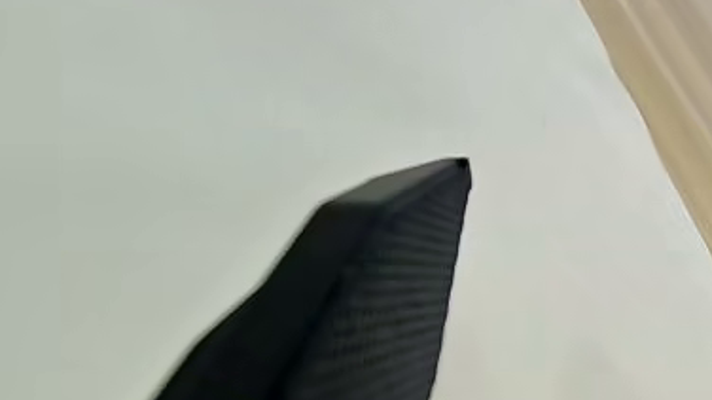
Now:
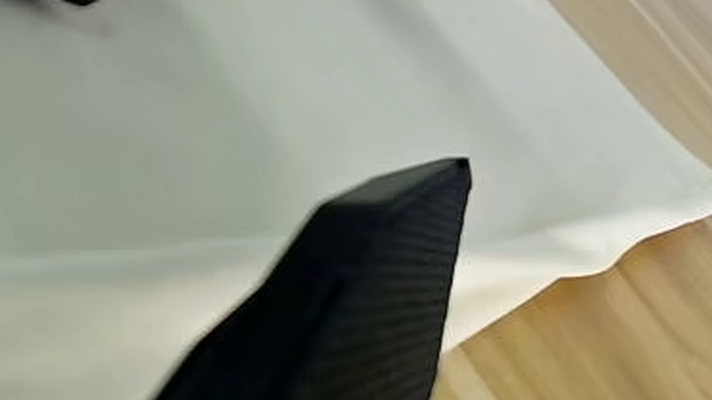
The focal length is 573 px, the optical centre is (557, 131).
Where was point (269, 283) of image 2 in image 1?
on the gripper
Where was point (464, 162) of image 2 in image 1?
on the gripper
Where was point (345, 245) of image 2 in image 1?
on the gripper
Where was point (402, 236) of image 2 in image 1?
on the gripper
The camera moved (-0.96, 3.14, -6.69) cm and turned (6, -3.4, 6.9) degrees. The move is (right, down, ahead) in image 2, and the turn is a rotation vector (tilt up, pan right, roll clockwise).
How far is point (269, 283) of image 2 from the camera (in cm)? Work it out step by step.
In image 1: it moves with the camera, so can't triangulate
Depth by eye ≈ 6.2 cm
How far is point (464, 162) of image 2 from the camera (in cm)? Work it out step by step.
In image 1: it moves with the camera, so can't triangulate
Depth by eye ≈ 10.0 cm
